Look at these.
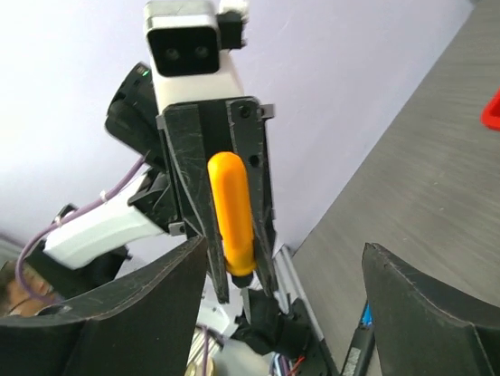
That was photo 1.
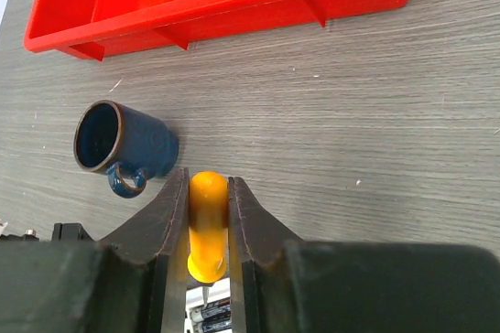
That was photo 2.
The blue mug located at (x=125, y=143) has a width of 65 mm.
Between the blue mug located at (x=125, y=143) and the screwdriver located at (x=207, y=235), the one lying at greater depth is the blue mug.
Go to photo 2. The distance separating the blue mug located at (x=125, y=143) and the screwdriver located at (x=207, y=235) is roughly 179 mm.
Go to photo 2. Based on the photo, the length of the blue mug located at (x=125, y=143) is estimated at 93 mm.
